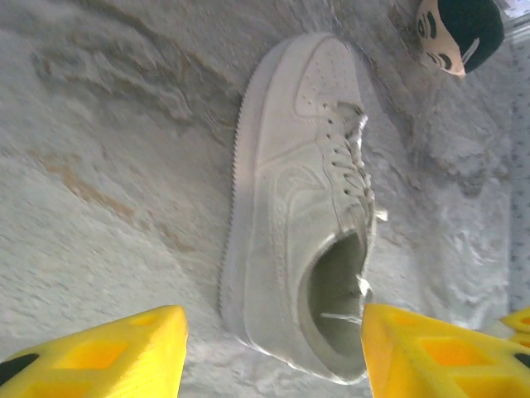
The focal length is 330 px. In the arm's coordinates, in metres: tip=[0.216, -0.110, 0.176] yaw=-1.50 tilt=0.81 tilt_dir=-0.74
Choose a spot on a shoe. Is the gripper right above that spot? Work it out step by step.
Shoe: pixel (290, 207)
Spot straight below the gripper: (130, 265)
Error right in the image: about 0.088 m
Error up in the image: about 0.039 m
Image right, in the arm's axes = (cos(yaw), sin(yaw)) = (cos(-1.50), sin(-1.50)) = (0.071, -0.997)
Image up, in the arm's axes = (-sin(yaw), cos(yaw)) = (0.997, 0.071)
Move = error right * image right + error up * image up = 0.088 * (0.071, -0.997) + 0.039 * (0.997, 0.071) = (0.045, -0.085) m
New position = tip + move = (0.216, -0.110) + (0.045, -0.085) = (0.261, -0.195) m
Length of the move = sqrt(0.045^2 + (-0.085)^2) = 0.096 m
Lined up (within 0.02 m)? 0.096 >= 0.02, so no
